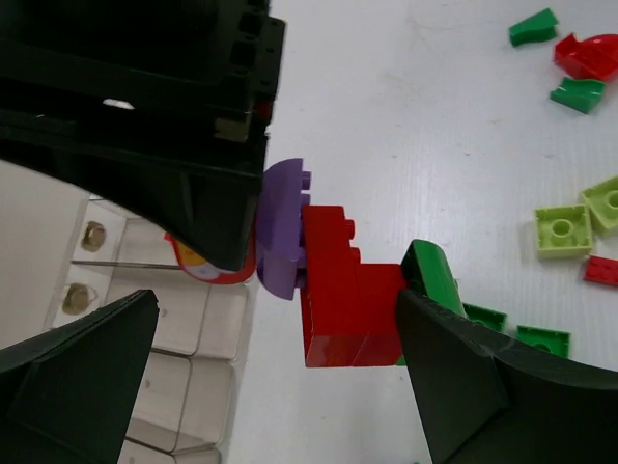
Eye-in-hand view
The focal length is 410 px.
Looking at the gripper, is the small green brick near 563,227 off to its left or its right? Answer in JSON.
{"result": "right"}
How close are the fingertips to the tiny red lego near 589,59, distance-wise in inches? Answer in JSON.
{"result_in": 12.6}
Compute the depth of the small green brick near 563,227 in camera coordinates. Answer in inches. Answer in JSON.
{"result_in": 11.1}
